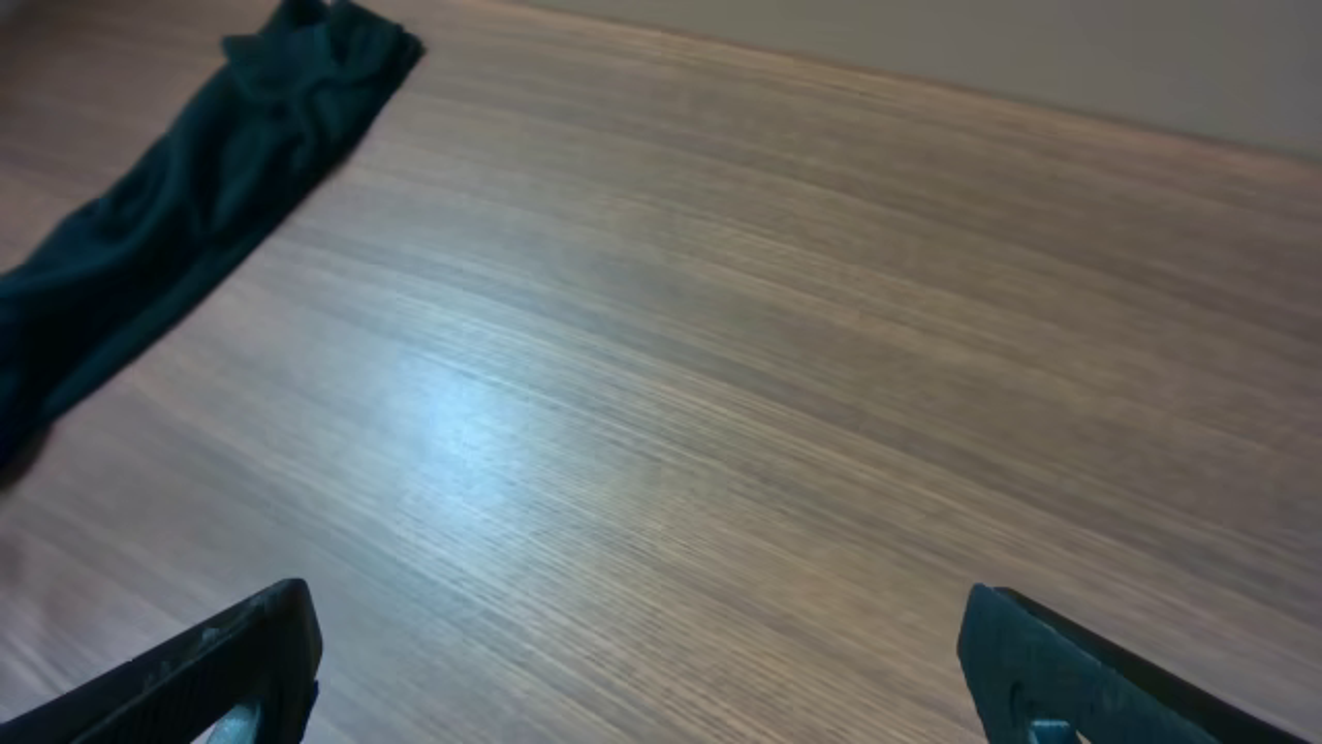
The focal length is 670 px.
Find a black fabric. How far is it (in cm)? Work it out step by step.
Pixel: (135, 257)
Endpoints: (126, 174), (228, 270)
Size in pixels = √((228 − 126)² + (270 − 174)²) = 140 px
Physical size ≈ 9.3 cm
Depth = focal length × physical size / size in pixels = 670 × 9.3 / 140 = 44.5 cm
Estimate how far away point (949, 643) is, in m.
0.28
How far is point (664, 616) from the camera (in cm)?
30.8
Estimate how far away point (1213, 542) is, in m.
0.28
